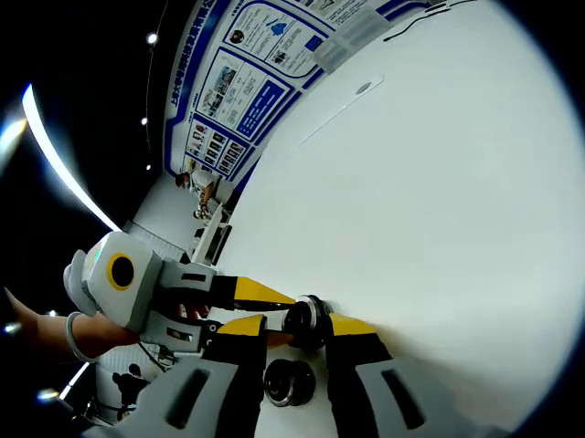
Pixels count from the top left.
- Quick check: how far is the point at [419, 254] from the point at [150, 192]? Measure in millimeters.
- 5202 millimeters
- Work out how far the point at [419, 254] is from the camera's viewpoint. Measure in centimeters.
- 10.0 centimeters
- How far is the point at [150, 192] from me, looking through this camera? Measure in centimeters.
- 371.5 centimeters
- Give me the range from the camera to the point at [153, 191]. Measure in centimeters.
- 375.4 centimeters
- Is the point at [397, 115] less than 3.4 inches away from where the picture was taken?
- no
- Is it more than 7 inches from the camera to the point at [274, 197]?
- yes
